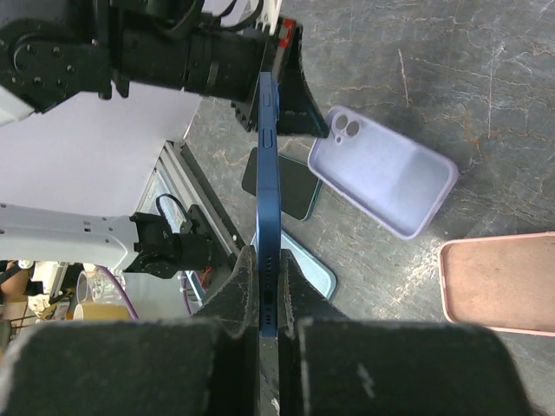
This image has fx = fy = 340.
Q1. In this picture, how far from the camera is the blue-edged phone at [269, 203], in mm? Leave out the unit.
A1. 106

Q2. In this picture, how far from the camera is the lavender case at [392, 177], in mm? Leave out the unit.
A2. 306

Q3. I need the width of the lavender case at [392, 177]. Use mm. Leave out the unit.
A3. 75

